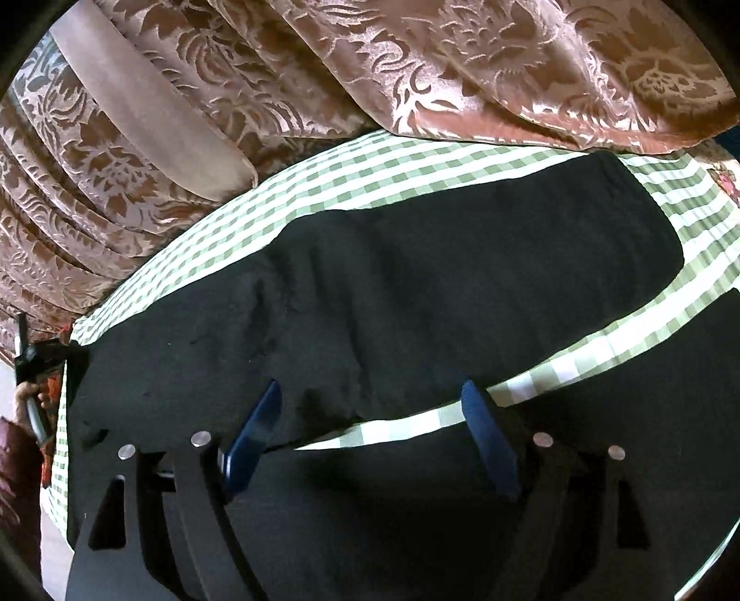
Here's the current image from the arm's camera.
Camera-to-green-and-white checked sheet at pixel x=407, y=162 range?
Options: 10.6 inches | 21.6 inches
10.6 inches
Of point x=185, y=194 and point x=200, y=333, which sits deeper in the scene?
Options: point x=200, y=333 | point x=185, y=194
point x=185, y=194
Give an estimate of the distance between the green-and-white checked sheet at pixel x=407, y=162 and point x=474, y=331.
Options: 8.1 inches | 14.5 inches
8.1 inches
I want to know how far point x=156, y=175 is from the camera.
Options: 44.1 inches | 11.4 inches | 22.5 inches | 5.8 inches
11.4 inches
